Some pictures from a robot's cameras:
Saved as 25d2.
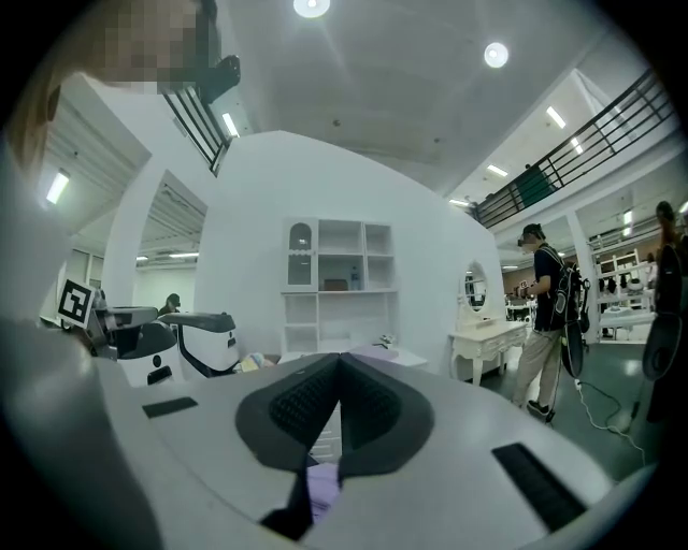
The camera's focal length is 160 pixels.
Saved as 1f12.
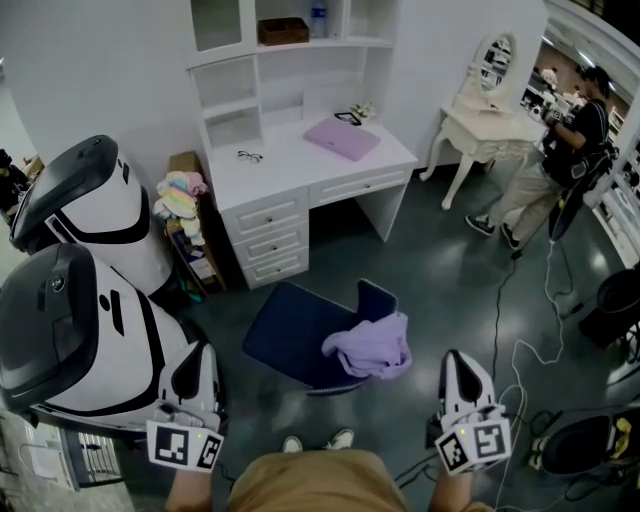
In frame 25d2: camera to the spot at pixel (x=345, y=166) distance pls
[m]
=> about 1.94 meters
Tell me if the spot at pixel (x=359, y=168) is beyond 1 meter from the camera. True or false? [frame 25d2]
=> true
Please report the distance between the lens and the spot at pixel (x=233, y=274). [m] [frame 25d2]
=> about 1.56 meters
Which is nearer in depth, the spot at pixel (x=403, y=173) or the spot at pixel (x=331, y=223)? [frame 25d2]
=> the spot at pixel (x=331, y=223)
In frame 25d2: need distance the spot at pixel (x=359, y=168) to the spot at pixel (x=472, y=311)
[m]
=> about 2.35 meters
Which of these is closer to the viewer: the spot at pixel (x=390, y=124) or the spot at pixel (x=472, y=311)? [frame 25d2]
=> the spot at pixel (x=472, y=311)
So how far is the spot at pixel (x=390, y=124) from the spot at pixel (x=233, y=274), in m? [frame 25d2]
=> about 5.55 meters
